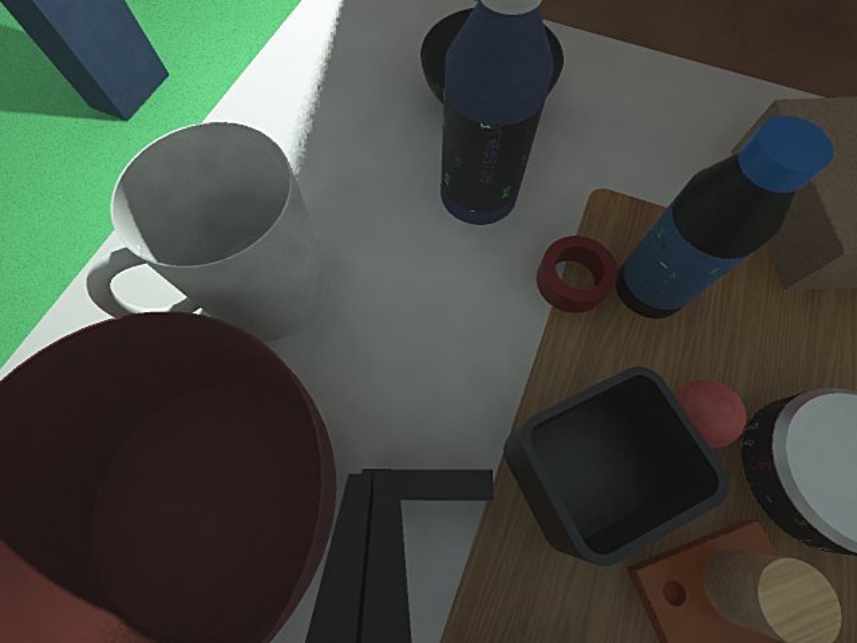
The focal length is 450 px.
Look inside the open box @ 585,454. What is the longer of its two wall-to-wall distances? 7cm
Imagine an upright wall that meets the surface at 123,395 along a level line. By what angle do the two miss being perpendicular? 75 degrees
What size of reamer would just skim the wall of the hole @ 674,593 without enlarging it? 1cm
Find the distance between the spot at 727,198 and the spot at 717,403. 11cm
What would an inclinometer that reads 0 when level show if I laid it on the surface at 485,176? 90 degrees
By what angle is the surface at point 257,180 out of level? 89 degrees
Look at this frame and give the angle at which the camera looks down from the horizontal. 68 degrees
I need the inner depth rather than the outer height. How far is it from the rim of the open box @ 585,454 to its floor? 5cm
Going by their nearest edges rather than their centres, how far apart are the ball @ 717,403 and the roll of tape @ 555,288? 7cm
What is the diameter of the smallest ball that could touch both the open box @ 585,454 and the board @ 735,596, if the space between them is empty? 2cm
